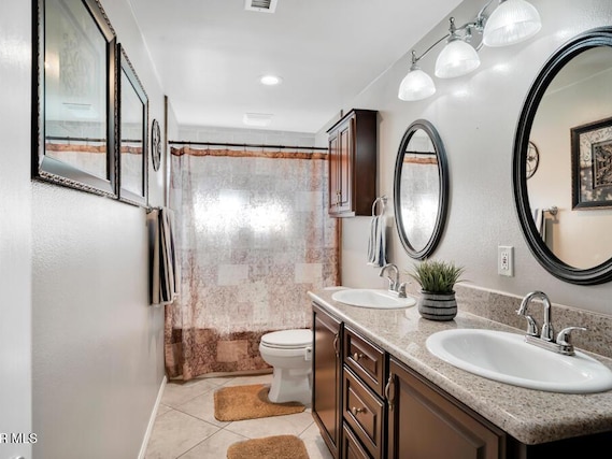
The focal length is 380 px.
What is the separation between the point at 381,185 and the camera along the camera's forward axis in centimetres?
278

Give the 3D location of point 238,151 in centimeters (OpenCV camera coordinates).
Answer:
(-63, -73, 356)

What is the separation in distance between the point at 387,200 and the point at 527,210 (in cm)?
123

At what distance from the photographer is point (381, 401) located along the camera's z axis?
1479 millimetres

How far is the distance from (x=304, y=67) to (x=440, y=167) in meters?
1.23

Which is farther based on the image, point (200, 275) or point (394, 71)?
point (200, 275)

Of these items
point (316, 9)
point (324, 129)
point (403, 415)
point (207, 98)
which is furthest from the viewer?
point (324, 129)

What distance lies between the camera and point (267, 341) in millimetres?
2944

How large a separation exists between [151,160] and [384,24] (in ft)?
5.44

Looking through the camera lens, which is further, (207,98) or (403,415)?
(207,98)

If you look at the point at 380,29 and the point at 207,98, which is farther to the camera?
the point at 207,98

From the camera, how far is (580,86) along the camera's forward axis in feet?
4.26

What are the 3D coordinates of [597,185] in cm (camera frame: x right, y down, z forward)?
(93, -14, 123)

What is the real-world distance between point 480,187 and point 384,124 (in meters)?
1.13

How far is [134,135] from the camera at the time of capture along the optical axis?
199 centimetres

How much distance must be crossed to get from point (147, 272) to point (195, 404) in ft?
3.81

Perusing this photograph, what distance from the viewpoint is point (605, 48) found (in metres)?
1.22

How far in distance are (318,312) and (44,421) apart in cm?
158

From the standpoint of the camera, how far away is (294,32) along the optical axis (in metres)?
2.17

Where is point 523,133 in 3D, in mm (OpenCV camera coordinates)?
(849, -374, 1511)

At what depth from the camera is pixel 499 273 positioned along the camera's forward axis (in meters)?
1.65

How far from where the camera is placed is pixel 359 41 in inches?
89.1

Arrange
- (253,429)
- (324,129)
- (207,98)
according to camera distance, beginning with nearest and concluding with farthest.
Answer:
(253,429), (207,98), (324,129)
